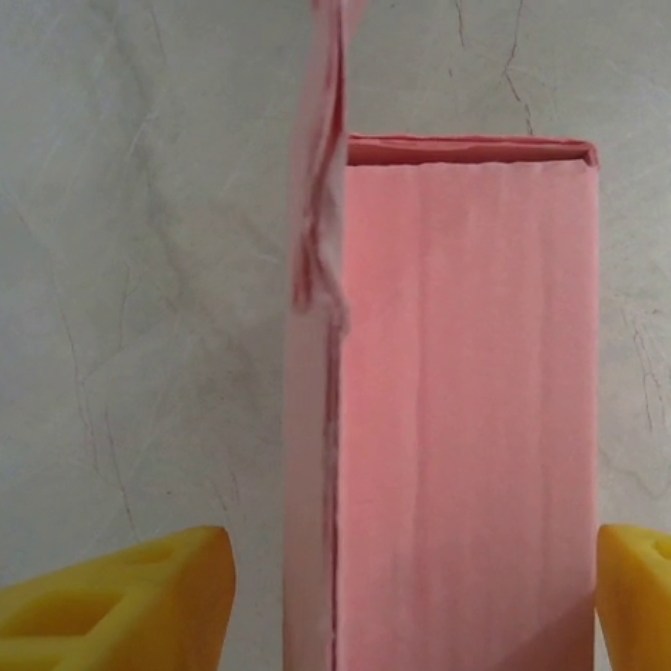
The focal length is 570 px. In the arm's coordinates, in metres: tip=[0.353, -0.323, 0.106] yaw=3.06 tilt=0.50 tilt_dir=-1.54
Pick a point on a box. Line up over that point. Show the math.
Box: pixel (452, 402)
Where the gripper would land: (412, 558)
Error right in the image ≈ 0.006 m
Error up in the image ≈ 0.027 m
Image right, in the arm's axes = (cos(yaw), sin(yaw)) = (cos(3.06), sin(3.06)) = (-0.997, 0.082)
Image up, in the arm's axes = (-sin(yaw), cos(yaw)) = (-0.082, -0.997)
Move = error right × image right + error up × image up = 0.006 × (-0.997, 0.082) + 0.027 × (-0.082, -0.997) = (-0.008, -0.026) m
Target = tip + move = (0.353, -0.323) + (-0.008, -0.026) = (0.345, -0.349) m
Length of the move = √((-0.008)² + (-0.026)²) = 0.027 m
Lined up before moving (within 0.02 m)? 0.027 ≥ 0.02, so no
